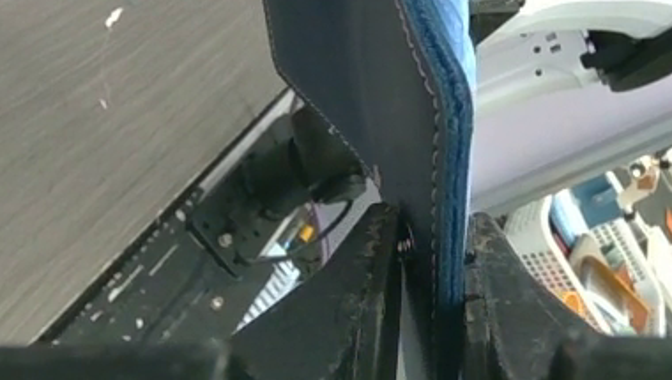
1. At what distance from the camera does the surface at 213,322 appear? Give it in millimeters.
Roughly 643 mm
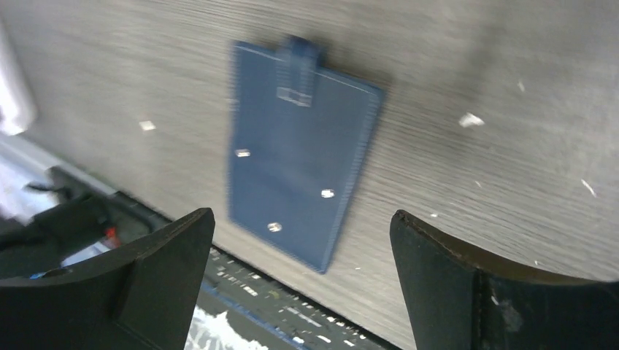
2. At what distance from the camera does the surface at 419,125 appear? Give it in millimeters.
Roughly 184 mm
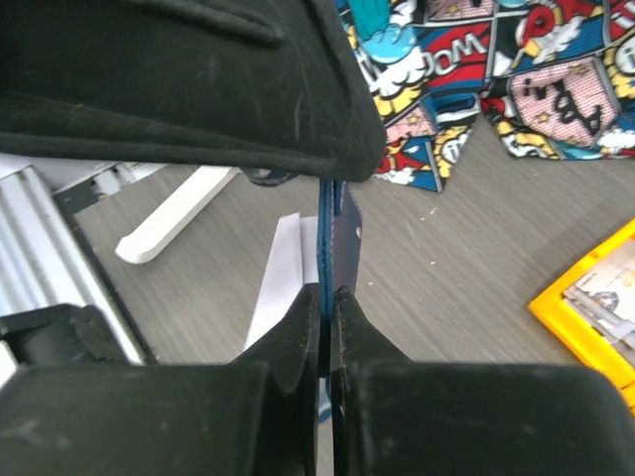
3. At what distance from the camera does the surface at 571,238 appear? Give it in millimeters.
Roughly 475 mm
